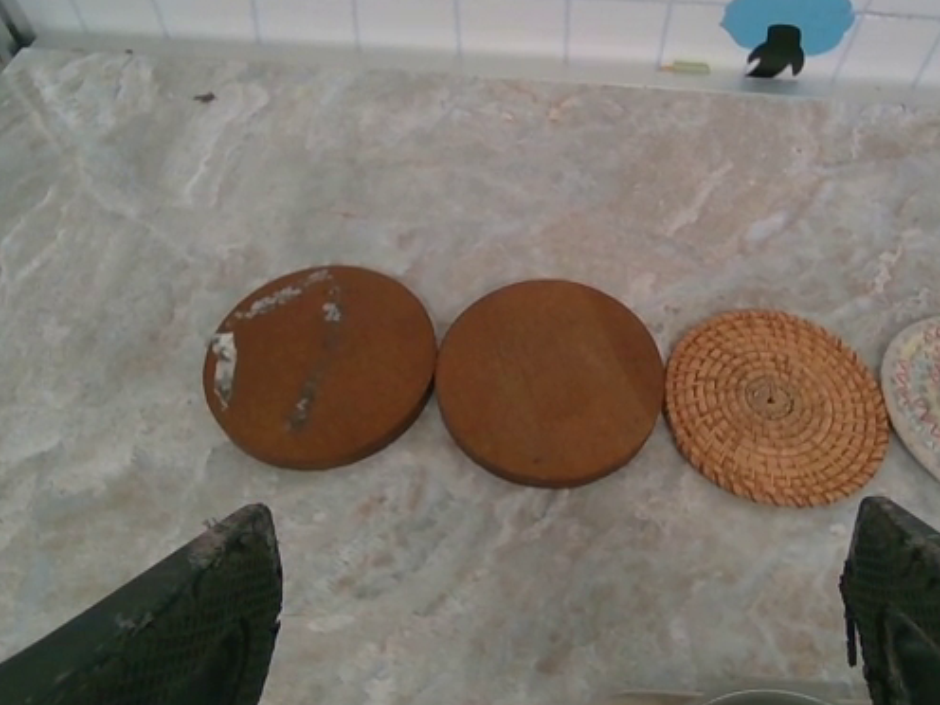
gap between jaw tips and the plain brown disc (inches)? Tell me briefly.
Around 10.1 inches, I'd say.
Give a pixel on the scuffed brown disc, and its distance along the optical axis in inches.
[319, 364], 13.9 inches
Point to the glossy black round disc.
I don't see the glossy black round disc anywhere in the frame.
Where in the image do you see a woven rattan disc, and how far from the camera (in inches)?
[776, 406], 14.0 inches
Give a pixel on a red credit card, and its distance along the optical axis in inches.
I don't see the red credit card anywhere in the frame.
